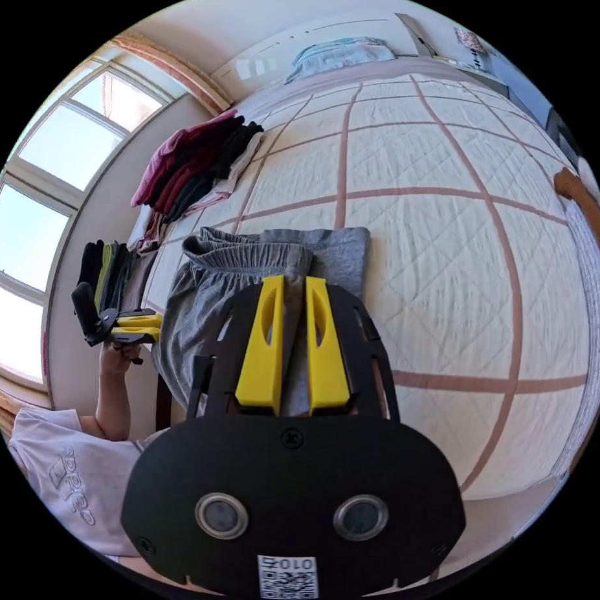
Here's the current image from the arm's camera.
Question: Which is more close to camera, the surface at (418, 400) or the surface at (160, 406)? Tell me briefly.
Answer: Looks like the surface at (418, 400).

Question: Compute the depth of the surface at (444, 313) in camera coordinates. (in mm) Tell me briefly.
Answer: It's about 127 mm away.

Question: Need depth of the surface at (141, 243) from the camera. (in mm) Tell me briefly.
Answer: 539 mm or so.

Question: Give the depth of the surface at (449, 297) relative to the camera. (in mm) Tell me briefly.
Answer: 127 mm.

Question: Which of the surface at (155, 393) and the surface at (412, 260) is at the front, depth-wise? Tell me briefly.
Answer: Looks like the surface at (412, 260).

Question: Give an estimate of the distance between the surface at (141, 243) and the surface at (412, 260). (in mm) Tell me briefly.
Answer: Roughly 857 mm.

Question: How far is the surface at (160, 406) from the surface at (449, 297), in mm? Tell me briefly.
Answer: Around 2045 mm.

